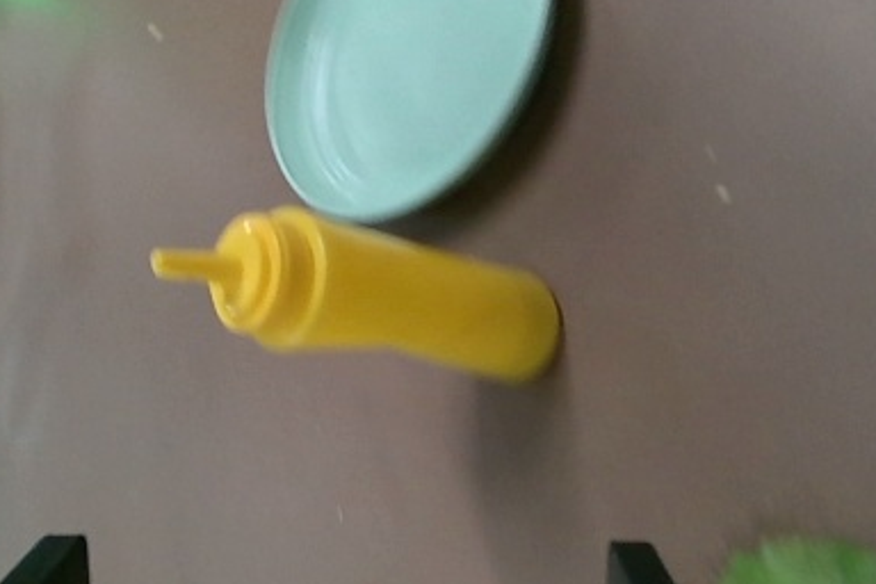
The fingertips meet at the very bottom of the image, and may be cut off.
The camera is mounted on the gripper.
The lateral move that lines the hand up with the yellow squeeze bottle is 2.4 centimetres to the left.
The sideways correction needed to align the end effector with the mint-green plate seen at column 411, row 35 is 1.3 centimetres to the right.
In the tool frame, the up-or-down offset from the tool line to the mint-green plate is 13.1 centimetres up.
